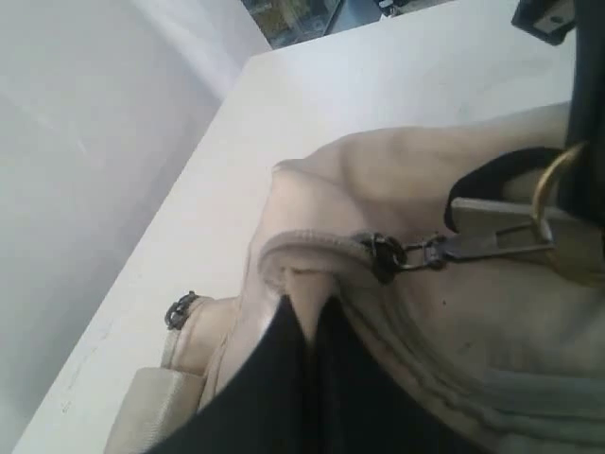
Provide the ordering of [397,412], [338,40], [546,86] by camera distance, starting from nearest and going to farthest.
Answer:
[397,412] < [546,86] < [338,40]

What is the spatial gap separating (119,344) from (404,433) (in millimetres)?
447

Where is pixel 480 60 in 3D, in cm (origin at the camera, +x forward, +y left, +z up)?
(45.7, -17.4, 14.2)

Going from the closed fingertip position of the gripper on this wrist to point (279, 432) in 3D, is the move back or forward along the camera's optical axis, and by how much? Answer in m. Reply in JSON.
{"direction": "back", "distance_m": 0.056}

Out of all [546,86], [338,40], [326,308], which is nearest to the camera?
[326,308]

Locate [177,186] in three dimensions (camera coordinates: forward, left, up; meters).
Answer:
(0.598, 0.159, 0.025)

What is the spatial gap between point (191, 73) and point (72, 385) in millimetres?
459

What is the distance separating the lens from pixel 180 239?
1.697ft

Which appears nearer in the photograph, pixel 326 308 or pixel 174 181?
pixel 326 308

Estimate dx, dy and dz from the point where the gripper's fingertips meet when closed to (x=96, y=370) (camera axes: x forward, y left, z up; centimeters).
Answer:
(32.5, 19.5, -12.3)

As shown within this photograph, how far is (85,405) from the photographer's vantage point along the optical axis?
1.386 ft

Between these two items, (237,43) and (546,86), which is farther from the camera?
(237,43)

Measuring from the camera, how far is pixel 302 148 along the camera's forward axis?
51.3 centimetres

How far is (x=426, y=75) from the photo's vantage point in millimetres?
484

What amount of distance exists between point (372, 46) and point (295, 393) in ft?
1.815

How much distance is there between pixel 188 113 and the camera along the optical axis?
2.308 ft

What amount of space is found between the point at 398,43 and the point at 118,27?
354 millimetres

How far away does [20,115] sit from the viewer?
19.45 inches

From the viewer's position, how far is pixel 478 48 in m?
0.469

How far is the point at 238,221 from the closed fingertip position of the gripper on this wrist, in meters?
0.374

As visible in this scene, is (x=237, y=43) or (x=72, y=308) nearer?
(x=72, y=308)

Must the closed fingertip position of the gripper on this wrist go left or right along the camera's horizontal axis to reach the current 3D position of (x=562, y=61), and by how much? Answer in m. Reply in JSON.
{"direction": "right", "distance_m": 0.221}

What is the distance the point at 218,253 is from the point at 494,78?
311mm

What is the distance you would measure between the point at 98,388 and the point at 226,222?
0.635ft

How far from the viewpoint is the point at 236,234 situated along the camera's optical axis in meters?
0.476

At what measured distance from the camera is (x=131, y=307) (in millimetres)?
481

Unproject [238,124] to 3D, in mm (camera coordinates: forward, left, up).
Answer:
(621, 84, 109)
